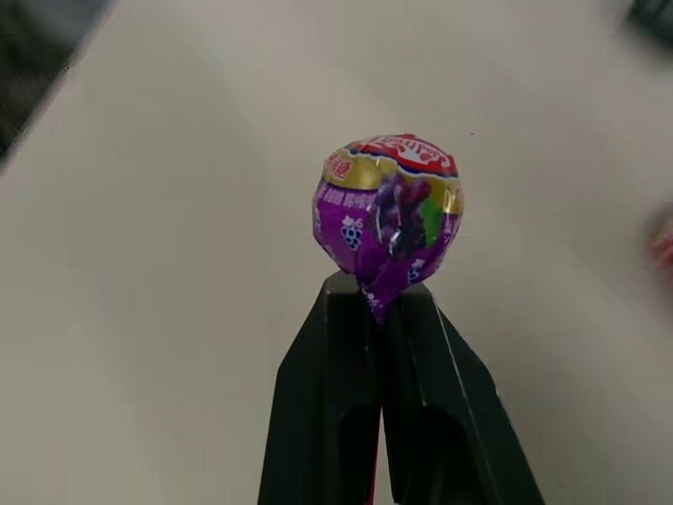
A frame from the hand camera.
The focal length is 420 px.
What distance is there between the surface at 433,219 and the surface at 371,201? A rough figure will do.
0.01 meters
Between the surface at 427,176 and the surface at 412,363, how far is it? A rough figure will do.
0.03 meters
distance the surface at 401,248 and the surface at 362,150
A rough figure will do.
0.02 meters
